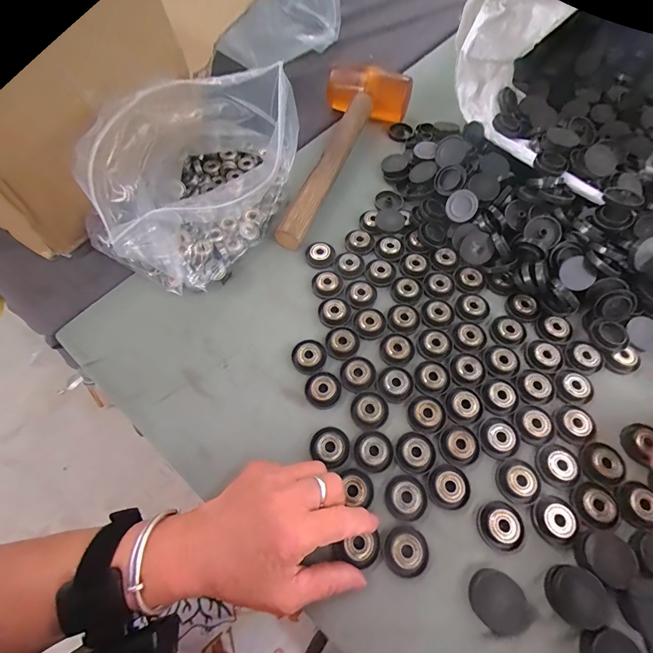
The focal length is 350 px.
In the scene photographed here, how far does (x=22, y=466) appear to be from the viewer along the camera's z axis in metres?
0.93

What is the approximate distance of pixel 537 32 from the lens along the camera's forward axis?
1.374ft

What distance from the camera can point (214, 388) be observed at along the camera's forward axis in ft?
1.03

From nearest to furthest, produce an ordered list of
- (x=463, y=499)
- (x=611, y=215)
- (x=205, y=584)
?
(x=205, y=584) < (x=463, y=499) < (x=611, y=215)

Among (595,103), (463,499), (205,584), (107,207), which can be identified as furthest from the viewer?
(595,103)

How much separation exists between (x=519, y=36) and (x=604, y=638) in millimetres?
587

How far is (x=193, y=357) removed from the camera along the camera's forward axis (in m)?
0.33

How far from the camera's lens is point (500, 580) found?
23.7 cm

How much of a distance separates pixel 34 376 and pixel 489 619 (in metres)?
1.31

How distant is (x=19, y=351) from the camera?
1.00 metres

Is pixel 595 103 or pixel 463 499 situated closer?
pixel 463 499

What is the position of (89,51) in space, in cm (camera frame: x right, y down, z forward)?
(-18.5, -21.5, 27.3)

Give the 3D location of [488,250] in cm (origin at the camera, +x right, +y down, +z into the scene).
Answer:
(16.7, -7.8, 36.1)

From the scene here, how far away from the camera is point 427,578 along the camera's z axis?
0.25 metres

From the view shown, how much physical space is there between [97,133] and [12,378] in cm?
113.9

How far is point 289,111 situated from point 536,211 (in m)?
0.27

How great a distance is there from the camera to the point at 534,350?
324mm

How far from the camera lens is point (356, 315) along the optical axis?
344mm

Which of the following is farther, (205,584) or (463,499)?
(463,499)

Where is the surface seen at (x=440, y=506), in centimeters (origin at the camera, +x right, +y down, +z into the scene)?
(8.7, 13.8, 26.8)

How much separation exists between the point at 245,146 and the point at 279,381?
1.023 feet

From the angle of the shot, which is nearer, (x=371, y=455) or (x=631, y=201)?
(x=371, y=455)

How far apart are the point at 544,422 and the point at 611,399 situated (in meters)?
0.07
